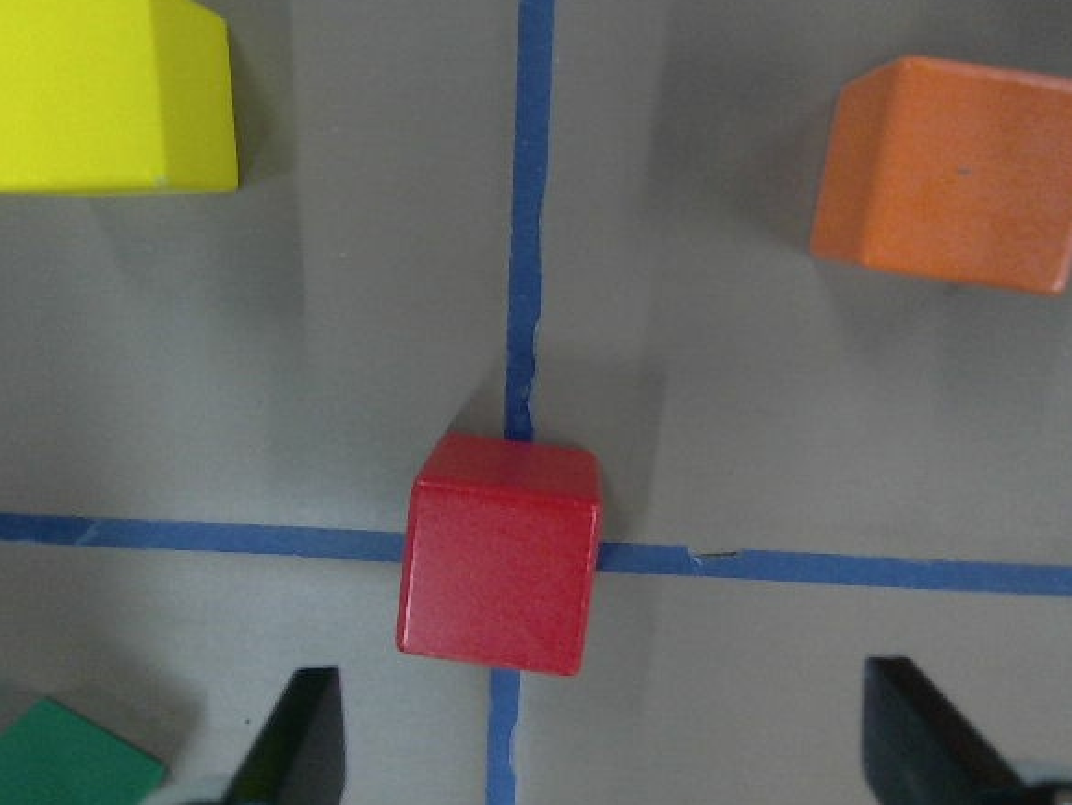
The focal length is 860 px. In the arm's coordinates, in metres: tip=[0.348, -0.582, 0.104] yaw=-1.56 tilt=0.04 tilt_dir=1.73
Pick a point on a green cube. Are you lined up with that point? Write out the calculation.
Green cube: at (56, 763)
Where the gripper would land: (592, 576)
Error right in the picture ≈ -0.169 m
Error up in the picture ≈ -0.072 m
Picture right, in the arm's axes = (cos(yaw), sin(yaw)) = (cos(-1.56), sin(-1.56)) = (0.011, -1.000)
Picture up, in the arm's axes = (-sin(yaw), cos(yaw)) = (1.000, 0.011)
Move = error right * picture right + error up * picture up = -0.169 * (0.011, -1.000) + (-0.072) * (1.000, 0.011) = (-0.074, 0.168) m
Target = tip + move = (0.348, -0.582) + (-0.074, 0.168) = (0.274, -0.414) m
Length of the move = sqrt((-0.074)^2 + 0.168^2) = 0.184 m
Lined up (within 0.02 m)? 0.184 >= 0.02, so no
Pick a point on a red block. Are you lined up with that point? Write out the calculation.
Red block: at (502, 528)
Where the gripper would land: (592, 576)
Error right in the picture ≈ -0.022 m
Error up in the picture ≈ 0.013 m
Picture right, in the arm's axes = (cos(yaw), sin(yaw)) = (cos(-1.56), sin(-1.56)) = (0.011, -1.000)
Picture up, in the arm's axes = (-sin(yaw), cos(yaw)) = (1.000, 0.011)
Move = error right * picture right + error up * picture up = -0.022 * (0.011, -1.000) + 0.013 * (1.000, 0.011) = (0.013, 0.022) m
Target = tip + move = (0.348, -0.582) + (0.013, 0.022) = (0.361, -0.560) m
Length of the move = sqrt(0.013^2 + 0.022^2) = 0.026 m
Lined up (within 0.02 m)? 0.026 >= 0.02, so no
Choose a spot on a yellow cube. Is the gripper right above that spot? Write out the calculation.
Yellow cube: at (96, 76)
Where the gripper would land: (592, 576)
Error right in the picture ≈ -0.115 m
Error up in the picture ≈ 0.126 m
Picture right, in the arm's axes = (cos(yaw), sin(yaw)) = (cos(-1.56), sin(-1.56)) = (0.011, -1.000)
Picture up, in the arm's axes = (-sin(yaw), cos(yaw)) = (1.000, 0.011)
Move = error right * picture right + error up * picture up = -0.115 * (0.011, -1.000) + 0.126 * (1.000, 0.011) = (0.125, 0.116) m
Target = tip + move = (0.348, -0.582) + (0.125, 0.116) = (0.473, -0.466) m
Length of the move = sqrt(0.125^2 + 0.116^2) = 0.171 m
Lined up (within 0.02 m)? 0.171 >= 0.02, so no
